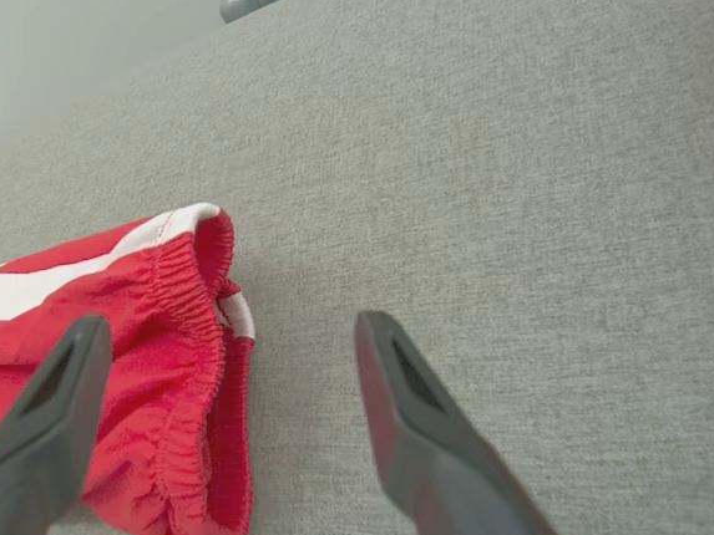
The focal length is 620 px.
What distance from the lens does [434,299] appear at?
0.22 meters

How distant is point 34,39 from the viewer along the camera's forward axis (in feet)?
2.59

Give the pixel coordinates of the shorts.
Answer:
(10,385)

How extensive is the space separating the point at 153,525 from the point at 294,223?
137 mm

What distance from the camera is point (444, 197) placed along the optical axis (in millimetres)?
247

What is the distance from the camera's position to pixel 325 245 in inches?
10.09

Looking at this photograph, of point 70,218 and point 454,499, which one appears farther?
point 70,218

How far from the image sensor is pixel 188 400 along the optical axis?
199mm

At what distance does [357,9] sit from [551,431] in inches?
10.28

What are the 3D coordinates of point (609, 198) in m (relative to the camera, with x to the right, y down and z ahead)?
(0.079, -0.022, 0.221)

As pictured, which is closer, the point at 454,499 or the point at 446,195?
the point at 454,499

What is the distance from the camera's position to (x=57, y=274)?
9.84 inches

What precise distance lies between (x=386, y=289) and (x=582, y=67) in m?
0.11

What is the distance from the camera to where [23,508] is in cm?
6.7

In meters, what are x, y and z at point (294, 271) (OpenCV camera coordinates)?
(-0.026, 0.002, 0.255)

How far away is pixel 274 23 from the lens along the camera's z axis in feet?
1.31

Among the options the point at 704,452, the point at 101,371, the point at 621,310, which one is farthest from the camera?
the point at 621,310
